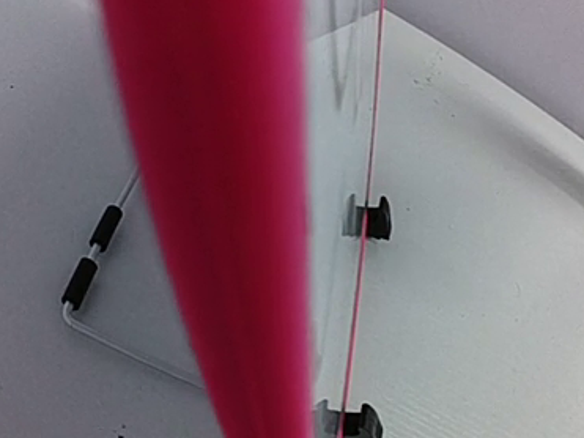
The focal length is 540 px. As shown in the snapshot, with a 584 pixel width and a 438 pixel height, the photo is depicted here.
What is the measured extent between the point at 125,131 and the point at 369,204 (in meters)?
0.183

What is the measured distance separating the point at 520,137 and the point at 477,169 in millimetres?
131

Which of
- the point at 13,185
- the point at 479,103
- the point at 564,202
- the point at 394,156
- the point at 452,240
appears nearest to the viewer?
the point at 13,185

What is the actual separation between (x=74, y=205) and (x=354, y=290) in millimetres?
177

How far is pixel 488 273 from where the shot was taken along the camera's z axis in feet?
1.293

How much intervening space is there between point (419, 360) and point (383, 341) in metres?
0.027

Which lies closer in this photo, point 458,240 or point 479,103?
point 458,240

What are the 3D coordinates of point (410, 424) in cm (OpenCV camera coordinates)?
(6.6, 11.6, 28.3)

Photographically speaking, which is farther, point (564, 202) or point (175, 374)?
point (564, 202)

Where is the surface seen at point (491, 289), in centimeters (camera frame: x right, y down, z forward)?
(15.1, 5.3, 38.4)

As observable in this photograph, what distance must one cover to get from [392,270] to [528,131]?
35.1 centimetres

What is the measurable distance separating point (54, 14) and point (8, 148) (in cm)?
17.3

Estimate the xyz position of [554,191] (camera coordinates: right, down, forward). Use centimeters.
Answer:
(28.1, -2.9, 52.6)

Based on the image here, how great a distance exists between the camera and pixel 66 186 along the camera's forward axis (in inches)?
11.98

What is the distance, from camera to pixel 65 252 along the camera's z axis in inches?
10.85

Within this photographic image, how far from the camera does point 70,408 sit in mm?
224

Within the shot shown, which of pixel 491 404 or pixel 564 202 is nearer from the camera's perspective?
pixel 491 404

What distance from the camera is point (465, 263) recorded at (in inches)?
15.40

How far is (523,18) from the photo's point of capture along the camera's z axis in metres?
0.638

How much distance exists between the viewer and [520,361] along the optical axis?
34.4 centimetres

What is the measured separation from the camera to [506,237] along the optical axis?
43.5 cm

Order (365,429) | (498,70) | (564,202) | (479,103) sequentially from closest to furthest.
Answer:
(365,429), (564,202), (479,103), (498,70)

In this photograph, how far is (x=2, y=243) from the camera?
26.3 centimetres
